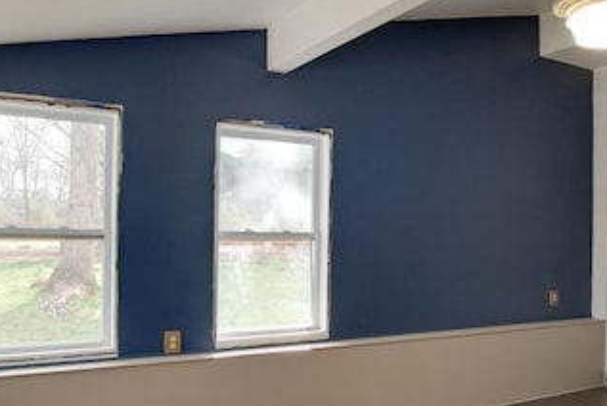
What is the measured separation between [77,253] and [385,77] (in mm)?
2388

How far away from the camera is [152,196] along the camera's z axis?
2998 millimetres

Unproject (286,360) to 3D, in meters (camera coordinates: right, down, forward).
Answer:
(-0.12, 0.97, 3.25)

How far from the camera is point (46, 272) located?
2.75 metres

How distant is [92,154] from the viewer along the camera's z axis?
9.50 ft

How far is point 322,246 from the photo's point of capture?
3625 millimetres

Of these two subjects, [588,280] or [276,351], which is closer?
[276,351]

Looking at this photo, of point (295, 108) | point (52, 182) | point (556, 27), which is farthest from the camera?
point (556, 27)

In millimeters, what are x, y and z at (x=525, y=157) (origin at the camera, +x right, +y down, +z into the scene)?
(1775, -345, 4668)

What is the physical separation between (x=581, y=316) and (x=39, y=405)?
4419mm

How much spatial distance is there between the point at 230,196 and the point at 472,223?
79.1 inches

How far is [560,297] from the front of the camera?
480 cm

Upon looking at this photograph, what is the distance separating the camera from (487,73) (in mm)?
4481

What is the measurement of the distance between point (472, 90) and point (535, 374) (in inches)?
90.0

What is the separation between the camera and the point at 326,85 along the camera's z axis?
3684 millimetres

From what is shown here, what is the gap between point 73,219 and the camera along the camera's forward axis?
282 centimetres

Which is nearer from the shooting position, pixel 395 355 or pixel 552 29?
pixel 395 355

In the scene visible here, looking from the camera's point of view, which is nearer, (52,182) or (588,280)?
(52,182)

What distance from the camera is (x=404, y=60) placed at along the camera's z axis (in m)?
4.04

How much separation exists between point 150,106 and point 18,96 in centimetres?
68

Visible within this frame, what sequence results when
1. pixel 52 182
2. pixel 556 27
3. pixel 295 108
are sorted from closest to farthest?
pixel 52 182, pixel 295 108, pixel 556 27

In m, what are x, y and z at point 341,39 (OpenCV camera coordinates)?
(0.18, -0.84, 2.93)

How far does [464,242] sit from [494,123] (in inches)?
39.0
